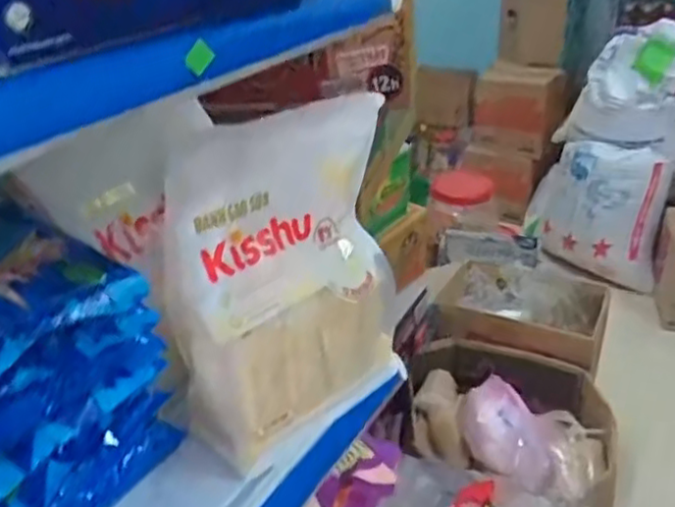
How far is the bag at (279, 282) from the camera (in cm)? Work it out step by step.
Edges: (228, 126), (248, 473)
Physical size ≈ 28.6 cm
Size in pixels = √((248 - 228)² + (473 - 126)²) = 348 px
Focal length ≈ 700 px
Depth = focal length · physical size / size in pixels = 700 · 28.6 / 348 = 57.5 cm
